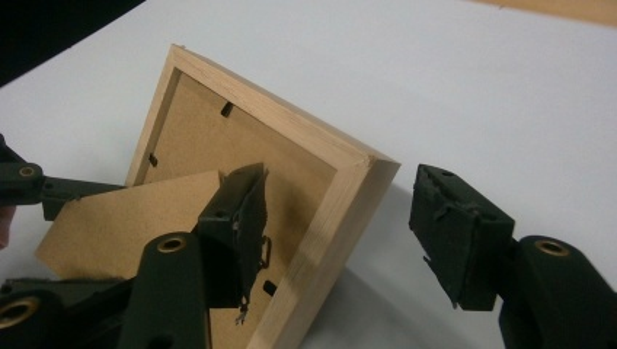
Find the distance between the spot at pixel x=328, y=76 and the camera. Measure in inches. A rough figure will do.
~10 in
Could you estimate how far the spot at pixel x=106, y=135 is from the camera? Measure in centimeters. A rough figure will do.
~27 cm
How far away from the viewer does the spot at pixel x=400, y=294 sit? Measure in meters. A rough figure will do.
~0.15 m
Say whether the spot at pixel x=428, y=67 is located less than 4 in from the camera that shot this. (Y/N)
N
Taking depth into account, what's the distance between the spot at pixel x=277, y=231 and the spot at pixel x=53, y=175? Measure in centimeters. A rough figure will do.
~24 cm
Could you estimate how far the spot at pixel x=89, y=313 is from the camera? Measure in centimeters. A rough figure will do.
~6 cm
